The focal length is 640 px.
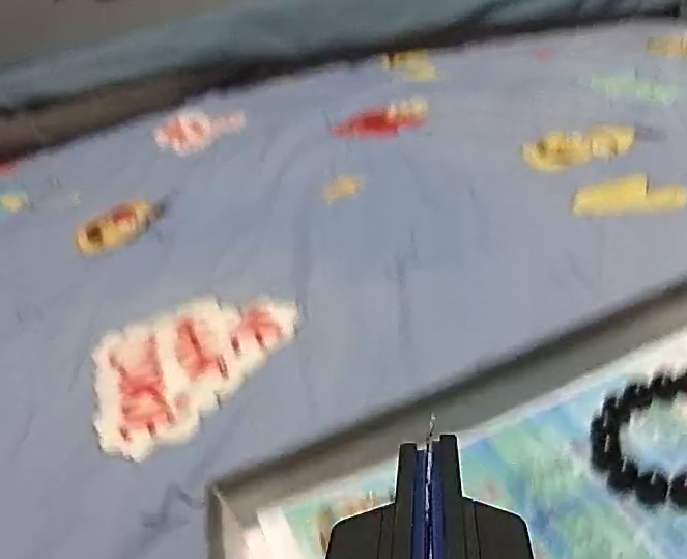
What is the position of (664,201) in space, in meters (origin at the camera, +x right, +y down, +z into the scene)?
(0.257, -0.065, 0.467)

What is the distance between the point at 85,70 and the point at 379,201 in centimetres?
76.7

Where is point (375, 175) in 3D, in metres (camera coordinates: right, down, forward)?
(0.031, -0.104, 0.635)

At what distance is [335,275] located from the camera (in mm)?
475

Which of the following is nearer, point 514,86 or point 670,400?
point 670,400

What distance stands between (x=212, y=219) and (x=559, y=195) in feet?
1.07

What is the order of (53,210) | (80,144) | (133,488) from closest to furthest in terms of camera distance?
(133,488), (53,210), (80,144)

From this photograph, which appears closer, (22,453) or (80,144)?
(22,453)

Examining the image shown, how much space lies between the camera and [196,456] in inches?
13.08

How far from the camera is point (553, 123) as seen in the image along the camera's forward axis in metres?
0.67

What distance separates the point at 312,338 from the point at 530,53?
78.8cm

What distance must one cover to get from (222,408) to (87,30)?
2074mm

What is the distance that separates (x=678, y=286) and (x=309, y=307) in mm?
242

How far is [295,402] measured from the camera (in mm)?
357

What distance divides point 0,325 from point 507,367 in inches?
17.35

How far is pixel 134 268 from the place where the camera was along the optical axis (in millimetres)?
556

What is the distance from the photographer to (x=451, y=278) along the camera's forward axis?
1.421 feet

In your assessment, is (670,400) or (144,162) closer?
(670,400)

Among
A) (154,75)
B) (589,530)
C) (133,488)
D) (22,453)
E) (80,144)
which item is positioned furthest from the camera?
(154,75)

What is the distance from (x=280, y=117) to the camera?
2.923ft

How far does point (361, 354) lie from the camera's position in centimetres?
38.5

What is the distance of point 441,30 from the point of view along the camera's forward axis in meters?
1.12

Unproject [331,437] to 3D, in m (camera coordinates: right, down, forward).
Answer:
(-0.007, 0.072, 0.288)
